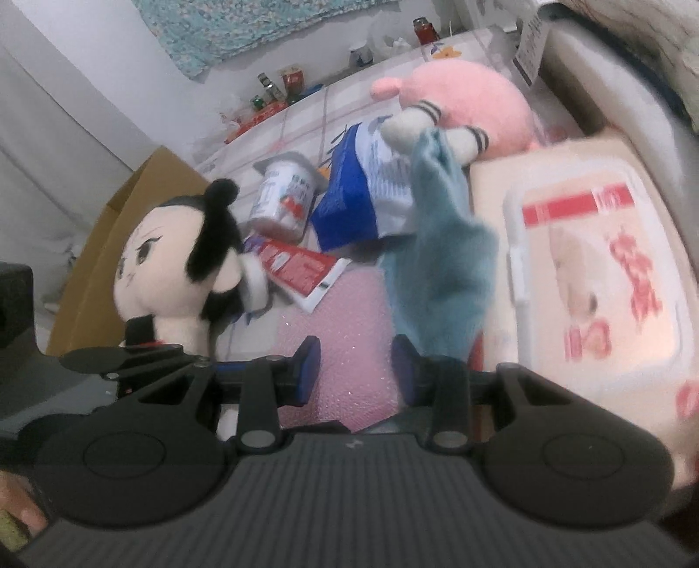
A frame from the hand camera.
Can you see whether the teal cloth at (441, 271) or the surface at (365, 360) is farther from the camera?
=> surface at (365, 360)
Depth to the surface at (557, 192), please. Give it in cm. Just the number.
=> 13.2
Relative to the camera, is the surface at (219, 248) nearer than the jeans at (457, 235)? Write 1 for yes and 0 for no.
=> can't see any jeans
